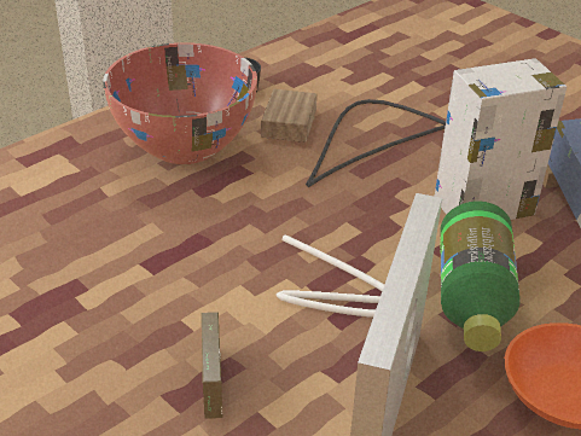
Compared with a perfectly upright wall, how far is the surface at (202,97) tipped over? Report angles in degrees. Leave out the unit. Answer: 35
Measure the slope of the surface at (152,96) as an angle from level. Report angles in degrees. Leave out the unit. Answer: 58
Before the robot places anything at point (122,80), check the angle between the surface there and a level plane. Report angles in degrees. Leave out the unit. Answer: 77
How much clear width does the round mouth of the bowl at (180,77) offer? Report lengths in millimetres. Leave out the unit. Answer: 156
